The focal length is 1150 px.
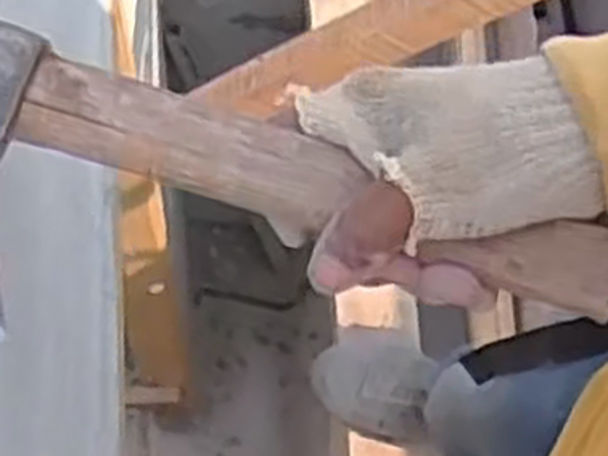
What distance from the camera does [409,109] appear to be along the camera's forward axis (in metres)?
0.423

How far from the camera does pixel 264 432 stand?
2.804m

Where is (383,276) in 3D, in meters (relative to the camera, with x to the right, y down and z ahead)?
(0.031, 0.019, 0.445)

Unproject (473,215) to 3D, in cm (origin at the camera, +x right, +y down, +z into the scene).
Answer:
(6.1, -0.4, 41.5)

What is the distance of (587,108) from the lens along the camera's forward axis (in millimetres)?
411

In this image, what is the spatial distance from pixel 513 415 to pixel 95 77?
1.279 ft

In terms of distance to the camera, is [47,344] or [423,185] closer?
[423,185]

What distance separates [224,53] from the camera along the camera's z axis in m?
2.104

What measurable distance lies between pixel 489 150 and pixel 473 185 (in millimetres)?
14

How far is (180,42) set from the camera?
6.795 feet

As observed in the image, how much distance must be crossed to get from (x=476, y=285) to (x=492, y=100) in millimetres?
74

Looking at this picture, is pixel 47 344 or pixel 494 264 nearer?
pixel 494 264

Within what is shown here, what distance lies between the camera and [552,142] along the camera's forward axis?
0.412m

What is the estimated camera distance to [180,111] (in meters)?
0.446

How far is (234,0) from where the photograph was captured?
6.582ft

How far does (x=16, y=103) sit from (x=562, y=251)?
219 millimetres

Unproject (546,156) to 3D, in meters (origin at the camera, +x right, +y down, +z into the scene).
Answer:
(0.086, -0.025, 0.411)

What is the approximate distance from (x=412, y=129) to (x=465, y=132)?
0.77 inches

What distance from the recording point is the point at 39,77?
1.481ft

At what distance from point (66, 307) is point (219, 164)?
48.3 centimetres

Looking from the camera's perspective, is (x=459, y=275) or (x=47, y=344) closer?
(x=459, y=275)
